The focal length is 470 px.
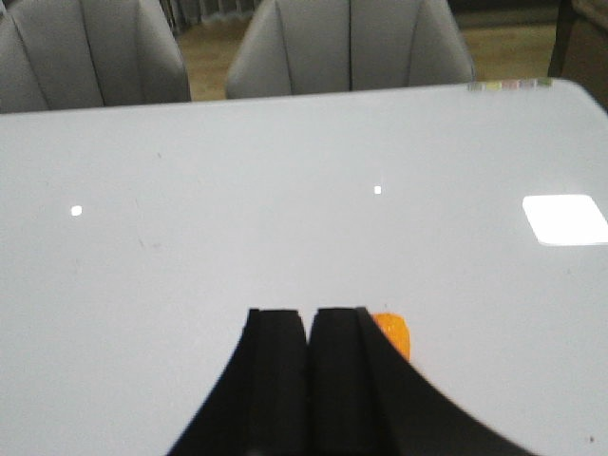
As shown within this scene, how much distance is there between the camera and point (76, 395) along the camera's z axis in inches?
16.23

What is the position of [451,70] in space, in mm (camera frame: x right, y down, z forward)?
(271, -263, 845)

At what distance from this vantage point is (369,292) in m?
0.47

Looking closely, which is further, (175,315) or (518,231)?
(518,231)

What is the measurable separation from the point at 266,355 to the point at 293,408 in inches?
0.59

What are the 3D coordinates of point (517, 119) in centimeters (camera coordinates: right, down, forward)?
(32.0, -14.5, 69.7)

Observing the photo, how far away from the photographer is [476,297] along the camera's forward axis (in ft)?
1.49

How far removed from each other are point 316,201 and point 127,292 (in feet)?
0.80

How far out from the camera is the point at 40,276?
0.54m

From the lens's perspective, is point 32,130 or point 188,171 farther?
point 32,130

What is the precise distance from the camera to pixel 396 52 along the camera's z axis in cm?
90.6

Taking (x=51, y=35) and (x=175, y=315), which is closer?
(x=175, y=315)

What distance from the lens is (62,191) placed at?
0.67 meters

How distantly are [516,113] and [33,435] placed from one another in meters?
0.71

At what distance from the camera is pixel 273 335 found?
0.334 feet

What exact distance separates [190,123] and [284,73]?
26.2cm

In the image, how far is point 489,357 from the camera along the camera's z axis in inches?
15.85

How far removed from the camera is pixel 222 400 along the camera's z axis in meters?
0.08

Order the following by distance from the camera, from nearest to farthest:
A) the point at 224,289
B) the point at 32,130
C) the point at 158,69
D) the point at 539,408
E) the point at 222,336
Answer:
the point at 539,408, the point at 222,336, the point at 224,289, the point at 32,130, the point at 158,69

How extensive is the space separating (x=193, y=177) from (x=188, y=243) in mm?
140

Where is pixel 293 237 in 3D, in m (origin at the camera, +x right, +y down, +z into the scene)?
(-0.009, 0.024, 0.542)

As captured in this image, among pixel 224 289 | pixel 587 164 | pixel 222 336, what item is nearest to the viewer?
pixel 222 336

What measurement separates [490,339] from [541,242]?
0.480 ft
